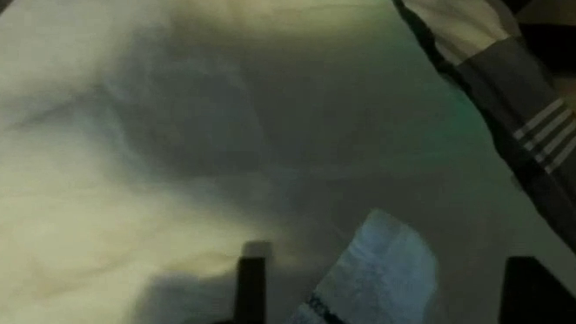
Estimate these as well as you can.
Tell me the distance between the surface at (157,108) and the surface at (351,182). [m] Roughly 0.062m.
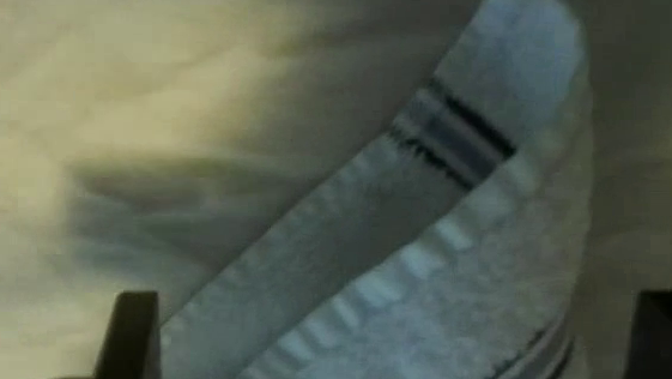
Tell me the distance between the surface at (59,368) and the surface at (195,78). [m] Roughly 0.091m.
